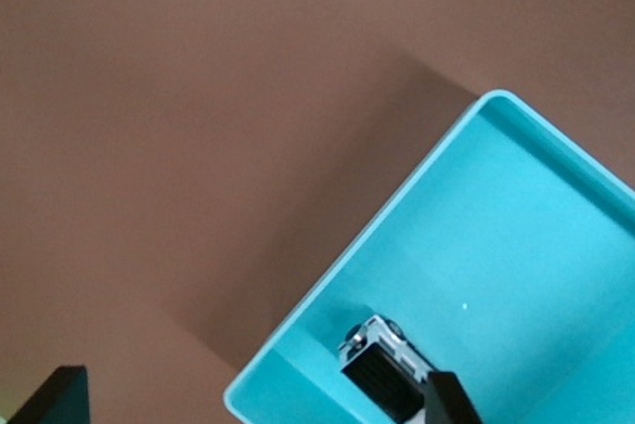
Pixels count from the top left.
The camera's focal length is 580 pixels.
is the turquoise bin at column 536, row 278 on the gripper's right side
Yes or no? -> Yes.
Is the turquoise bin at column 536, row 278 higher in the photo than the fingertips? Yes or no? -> Yes.
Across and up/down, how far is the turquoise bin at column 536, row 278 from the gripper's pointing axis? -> 22.1 cm to the right, 7.1 cm down.
